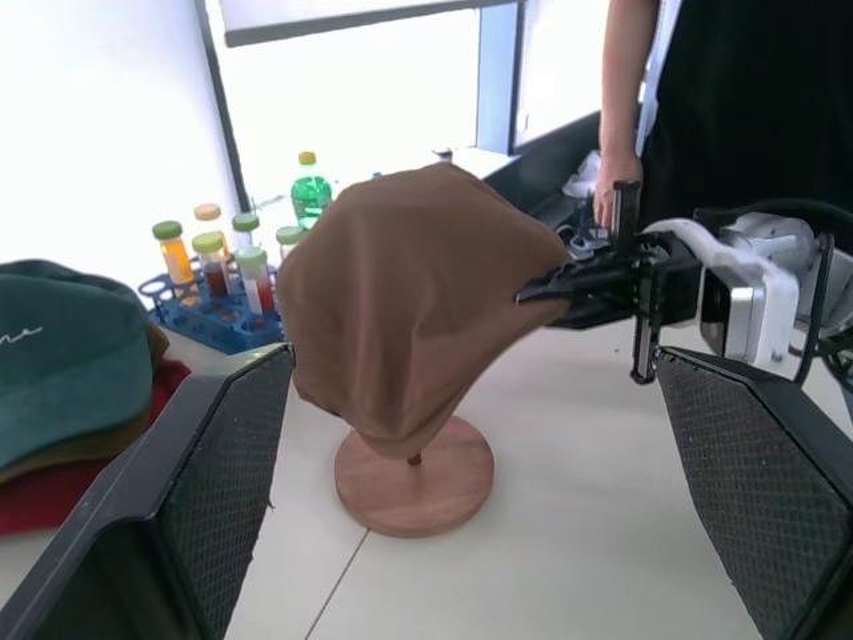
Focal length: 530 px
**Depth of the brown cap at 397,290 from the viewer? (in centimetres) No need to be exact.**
About 30 centimetres

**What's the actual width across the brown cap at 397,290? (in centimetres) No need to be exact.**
About 18 centimetres

